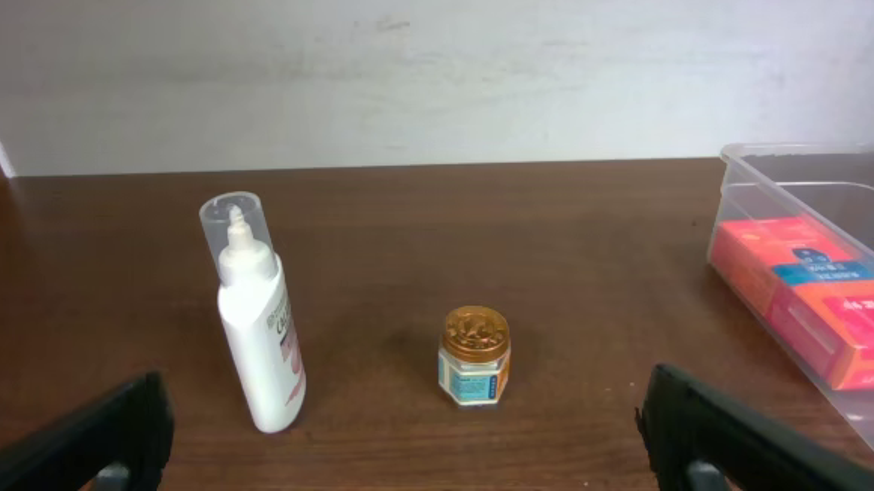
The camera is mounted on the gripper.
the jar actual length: 0.059 meters
